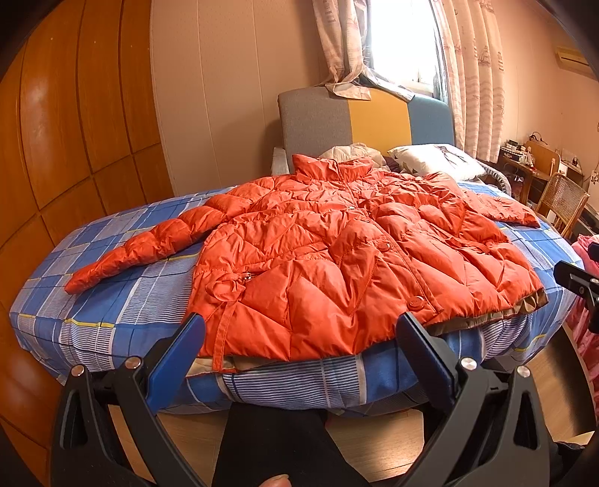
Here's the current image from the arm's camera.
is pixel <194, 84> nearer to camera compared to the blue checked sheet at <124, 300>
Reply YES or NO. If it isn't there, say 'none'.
NO
